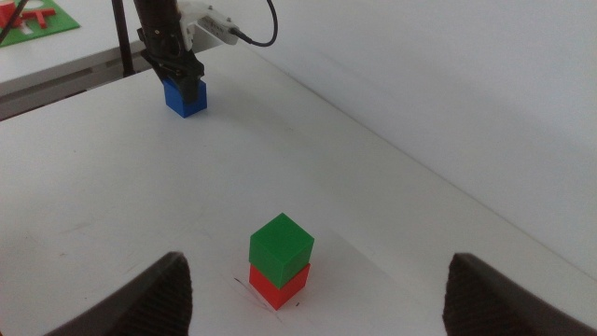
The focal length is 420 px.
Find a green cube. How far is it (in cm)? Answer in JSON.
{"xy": [281, 248], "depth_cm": 43.7}
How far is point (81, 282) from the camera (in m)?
0.495
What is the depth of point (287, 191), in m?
0.641
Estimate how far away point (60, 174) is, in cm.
61.0
